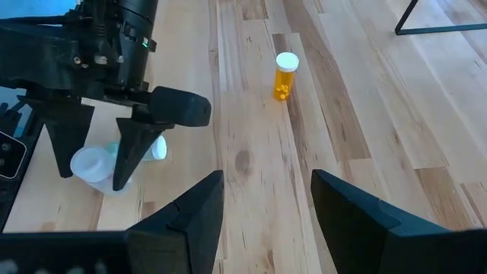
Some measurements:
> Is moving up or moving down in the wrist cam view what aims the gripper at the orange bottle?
Up
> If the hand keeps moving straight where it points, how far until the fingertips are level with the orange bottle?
20.0 cm
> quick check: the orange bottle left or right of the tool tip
Right
